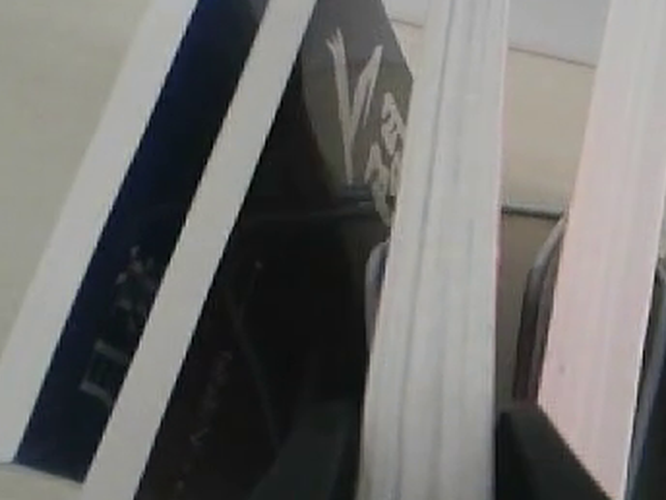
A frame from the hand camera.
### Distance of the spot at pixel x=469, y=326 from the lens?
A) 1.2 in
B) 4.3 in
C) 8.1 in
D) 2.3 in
B) 4.3 in

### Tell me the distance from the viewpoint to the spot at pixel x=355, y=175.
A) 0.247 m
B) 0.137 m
A) 0.247 m

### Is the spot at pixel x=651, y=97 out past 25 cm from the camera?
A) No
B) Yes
A) No

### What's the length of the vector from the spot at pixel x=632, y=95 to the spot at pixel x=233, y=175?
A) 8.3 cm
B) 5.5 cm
A) 8.3 cm

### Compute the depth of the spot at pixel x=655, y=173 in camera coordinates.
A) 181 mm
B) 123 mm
A) 181 mm

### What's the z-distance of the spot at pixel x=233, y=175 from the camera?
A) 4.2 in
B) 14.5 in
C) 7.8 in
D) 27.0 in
C) 7.8 in

